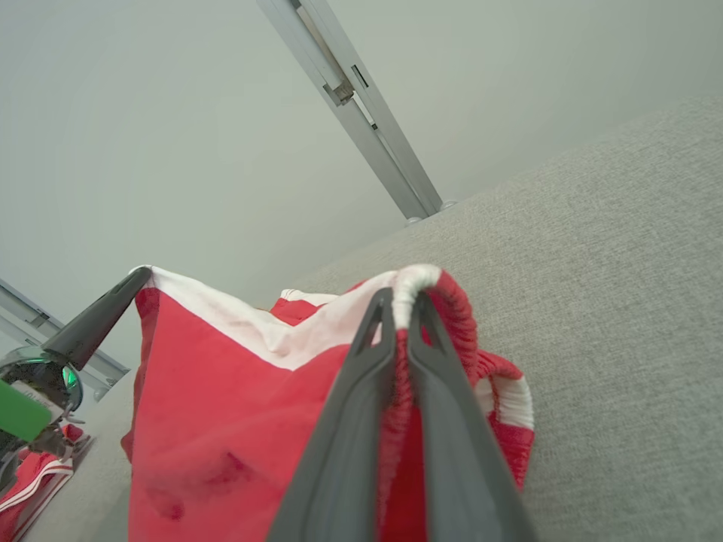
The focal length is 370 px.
Q: the depth at point (x=712, y=494)? [cm]
A: ~9.8 cm
Q: Report the depth value at point (x=583, y=239). [cm]
A: ~20.1 cm
Q: Is the camera closer to point (x=439, y=41) than to point (x=676, y=276)? (yes/no)
A: no
Q: Estimate the distance that separates point (x=676, y=276) and point (x=17, y=500). [cm]
A: ~57.4 cm
Q: Of the two, point (x=520, y=272) and point (x=346, y=227), which one is farther back?
A: point (x=346, y=227)
Q: How far away does point (x=17, y=500) sit from the point where this was shot? [cm]
A: ~37.2 cm
